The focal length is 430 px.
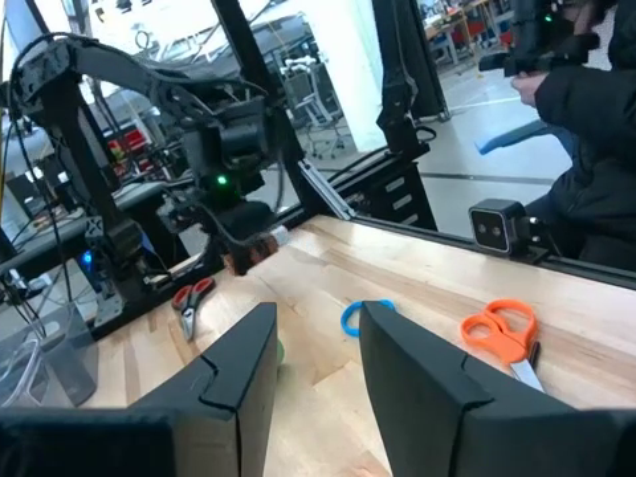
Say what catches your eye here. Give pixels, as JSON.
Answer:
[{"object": "dark sleeve", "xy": [620, 119]}]

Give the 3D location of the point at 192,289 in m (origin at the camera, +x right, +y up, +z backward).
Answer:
(-0.204, -0.083, -0.680)

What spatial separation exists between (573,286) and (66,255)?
38.77 inches

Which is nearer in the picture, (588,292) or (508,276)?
(588,292)

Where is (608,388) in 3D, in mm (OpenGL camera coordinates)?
(171, -89, -267)

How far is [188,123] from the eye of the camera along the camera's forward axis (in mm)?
498

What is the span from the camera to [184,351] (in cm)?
52.2

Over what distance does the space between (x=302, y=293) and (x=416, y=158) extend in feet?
1.595

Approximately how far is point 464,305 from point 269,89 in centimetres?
50.5

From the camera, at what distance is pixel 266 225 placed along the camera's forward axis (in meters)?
0.517

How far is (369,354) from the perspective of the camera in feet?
0.319

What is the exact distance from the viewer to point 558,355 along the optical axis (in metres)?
0.303

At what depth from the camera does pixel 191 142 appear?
0.506m

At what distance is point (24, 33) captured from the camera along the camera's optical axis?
2.835 feet

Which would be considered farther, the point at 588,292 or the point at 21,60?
the point at 21,60

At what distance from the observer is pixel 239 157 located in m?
0.521

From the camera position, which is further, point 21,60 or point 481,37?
point 481,37

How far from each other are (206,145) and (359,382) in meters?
0.322
